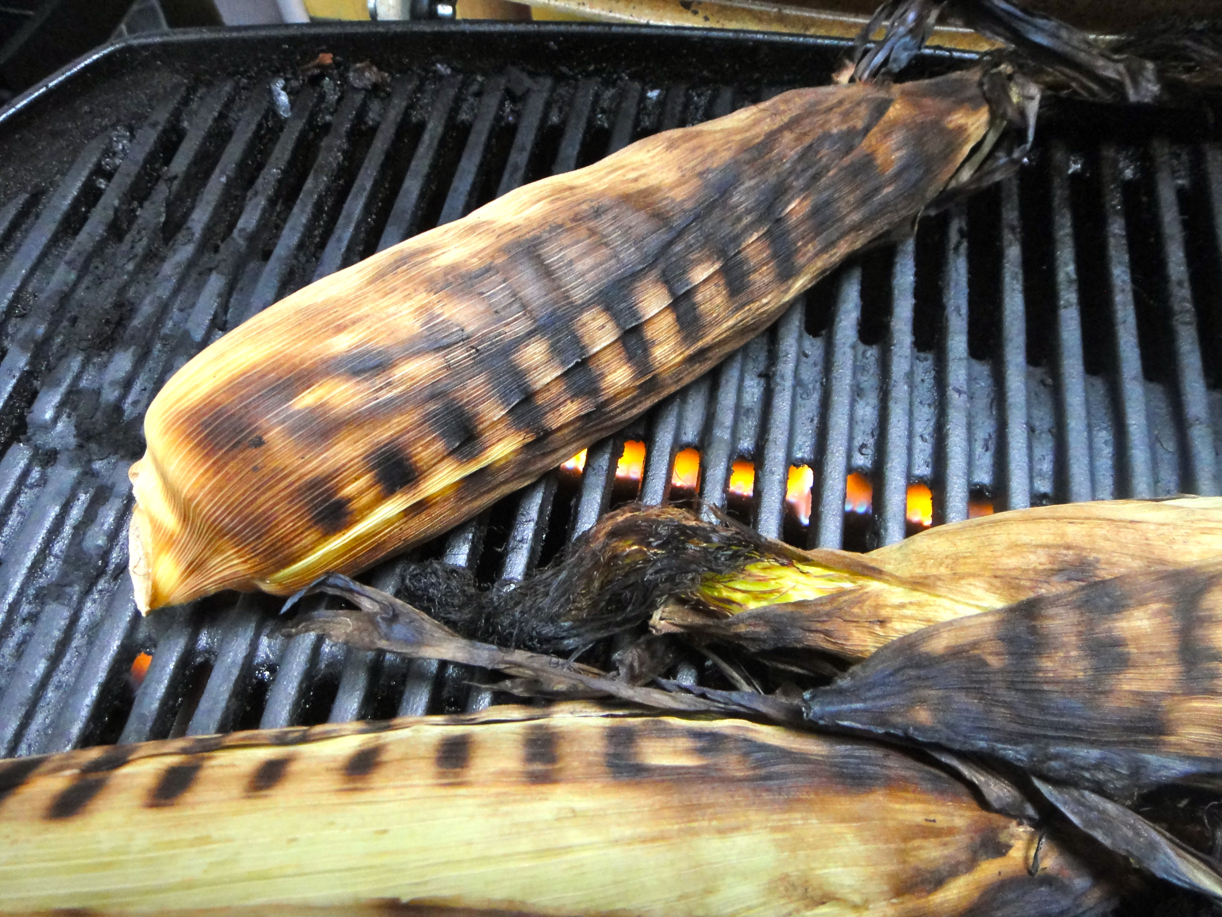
- What's the range from the camera to the black metal grate bar near <1069, 341>?
A. 31 cm
B. 17 cm
- A
- distance camera the yellow corn husk near <516, 334>
A. 55 cm
B. 27 cm
- B
- Identify whichever of the point at <956, 244> and the point at <1122, 516> lies farther from the camera.
A. the point at <956, 244>
B. the point at <1122, 516>
- A
- From where this photo was taken, how far away is the point at <380, 532>?
A. 11 cm
B. 7 cm
C. 17 cm
D. 27 cm
- D
- What distance separates the point at <427, 126> from the camera?
A. 36 cm
B. 61 cm
- A
- Give me the direct distance from the yellow corn husk near <516, 334> to the point at <427, 126>.
A. 6 cm
B. 11 cm
- B
